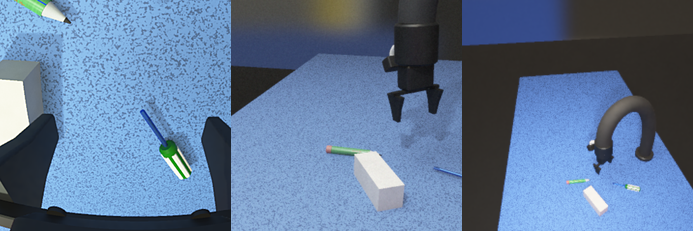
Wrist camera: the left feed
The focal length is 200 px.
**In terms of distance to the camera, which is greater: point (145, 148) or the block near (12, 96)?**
point (145, 148)

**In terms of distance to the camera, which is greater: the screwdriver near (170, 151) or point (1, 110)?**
screwdriver near (170, 151)

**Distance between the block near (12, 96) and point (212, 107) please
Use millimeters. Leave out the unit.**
188

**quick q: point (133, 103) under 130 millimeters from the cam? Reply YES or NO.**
NO

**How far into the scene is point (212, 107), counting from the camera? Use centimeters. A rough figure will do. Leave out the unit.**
19

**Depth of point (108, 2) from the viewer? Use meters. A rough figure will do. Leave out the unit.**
0.14

